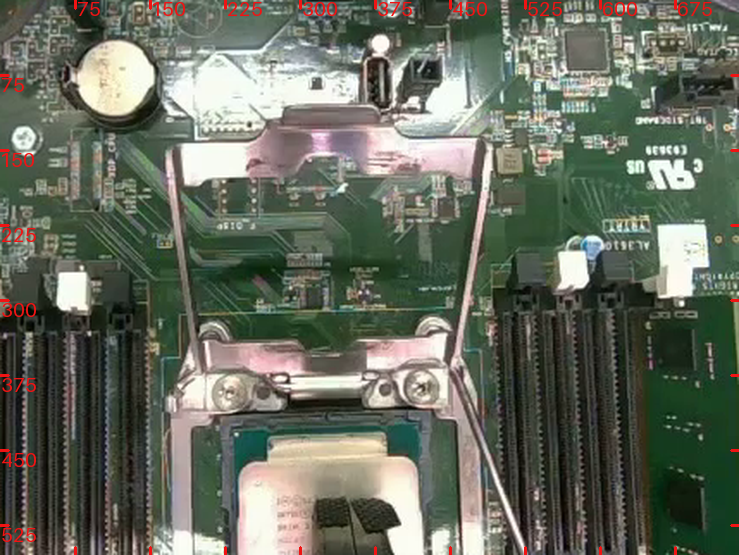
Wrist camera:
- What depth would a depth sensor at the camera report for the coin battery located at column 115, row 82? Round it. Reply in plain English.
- The z-distance from the camera to the coin battery located at column 115, row 82 is 0.17 meters.
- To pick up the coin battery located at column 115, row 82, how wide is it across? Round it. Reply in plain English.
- Side to side, the width of the coin battery located at column 115, row 82 is about 0.02 meters.
